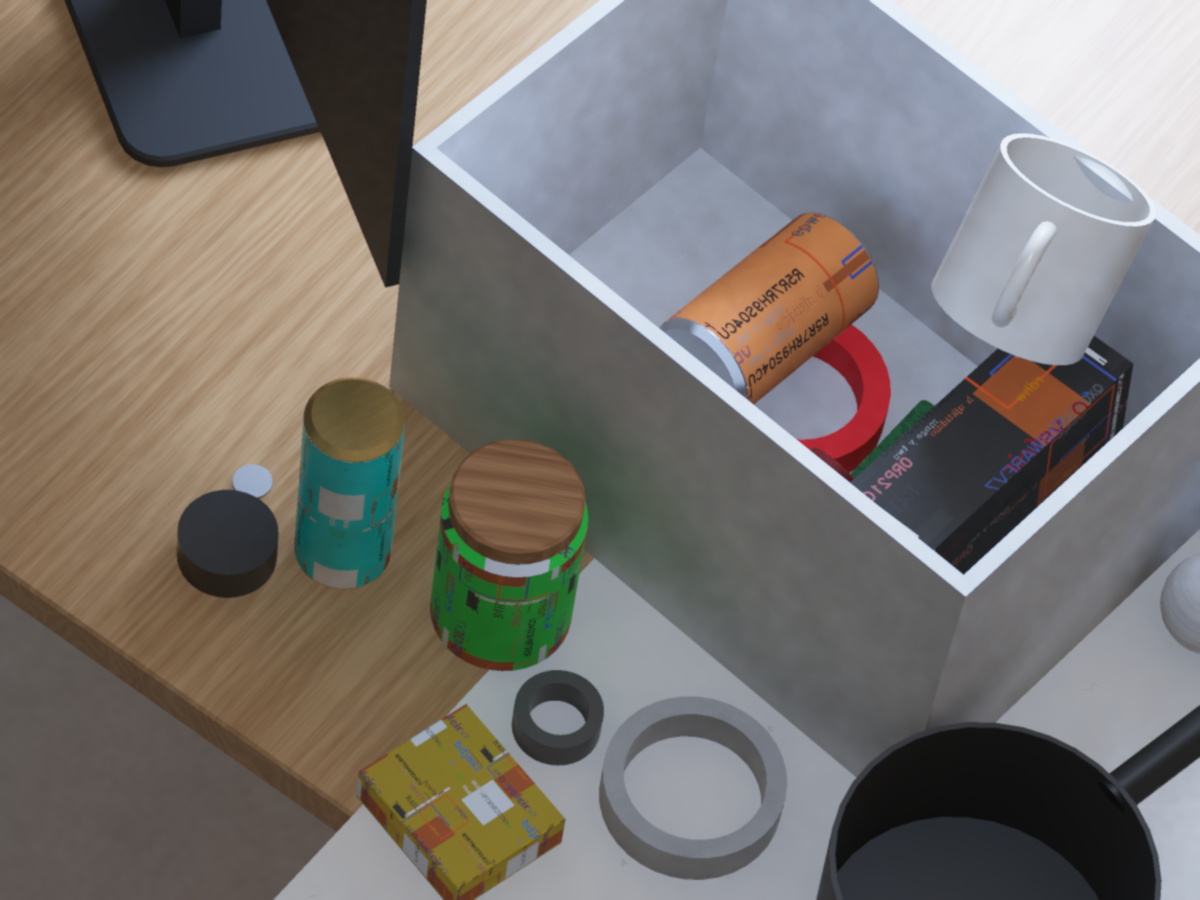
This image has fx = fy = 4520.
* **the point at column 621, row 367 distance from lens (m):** 2.3
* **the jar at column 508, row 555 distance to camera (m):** 2.3
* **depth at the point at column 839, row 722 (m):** 2.4
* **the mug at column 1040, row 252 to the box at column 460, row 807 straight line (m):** 0.4
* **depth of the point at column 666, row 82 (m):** 2.5
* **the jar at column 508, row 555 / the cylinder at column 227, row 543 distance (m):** 0.2
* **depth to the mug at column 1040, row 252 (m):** 2.3
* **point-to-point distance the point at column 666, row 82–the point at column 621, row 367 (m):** 0.3
